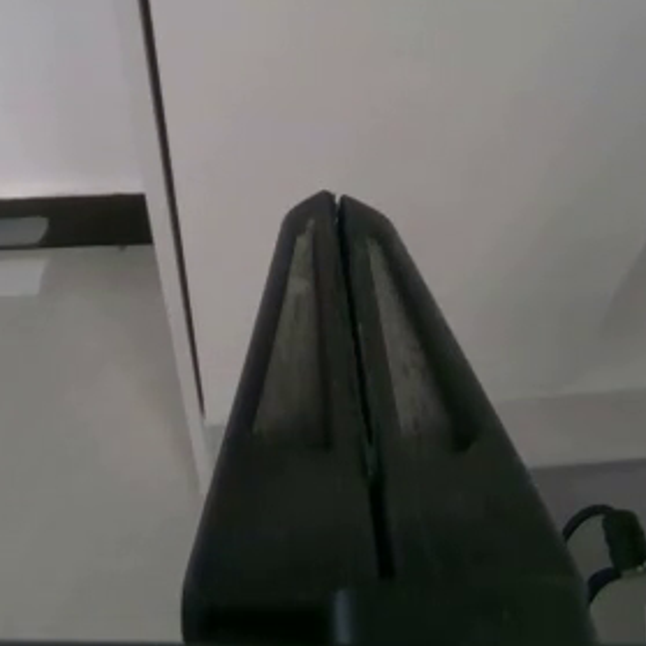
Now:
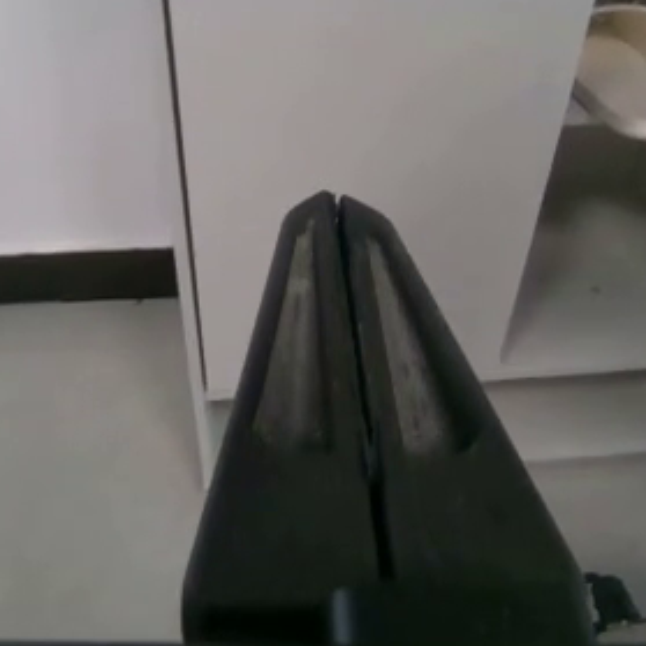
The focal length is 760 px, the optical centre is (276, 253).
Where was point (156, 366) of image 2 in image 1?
[145, 336]
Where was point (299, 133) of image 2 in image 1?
[339, 143]
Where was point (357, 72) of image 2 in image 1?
[430, 68]
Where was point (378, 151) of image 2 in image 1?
[446, 166]
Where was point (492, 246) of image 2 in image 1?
[575, 269]
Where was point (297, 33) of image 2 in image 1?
[347, 15]
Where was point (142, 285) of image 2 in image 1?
[123, 232]
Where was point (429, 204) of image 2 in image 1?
[504, 225]
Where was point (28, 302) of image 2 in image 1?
out of view
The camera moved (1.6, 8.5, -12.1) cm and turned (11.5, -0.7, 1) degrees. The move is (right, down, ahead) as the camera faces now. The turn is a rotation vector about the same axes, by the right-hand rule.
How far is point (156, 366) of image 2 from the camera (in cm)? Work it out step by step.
Same point in image 1: (145, 336)
Lens distortion: small
With the camera's turn undone = (145, 336) rotated by (-11.5, 0.7, -1) degrees = (152, 498)
Parallax in y = 498 − 366 = 132 px
Pixels from centre = 498 − 253 = 245 px
Depth = (focal length × move down − pixels from centre × move ahead) / parallax = (760 × 8.5 − 245 × (-12.1)) / 132 = (6460 − (-2964.5)) / 132 = 9424.5 / 132 = 71.4 cm
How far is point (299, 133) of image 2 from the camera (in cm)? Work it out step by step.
Same point in image 1: (339, 143)
Lens distortion: small
With the camera's turn undone = (339, 143) rotated by (-11.5, 0.7, -1) degrees = (347, 295)
Parallax in y = 295 − 133 = 162 px
Pixels from centre = 295 − 253 = 42 px
Depth = (focal length × move down − pixels from centre × move ahead) / parallax = (760 × 8.5 − 42 × (-12.1)) / 162 = (6460 − (-508.2)) / 162 = 6968.2 / 162 = 43.0 cm
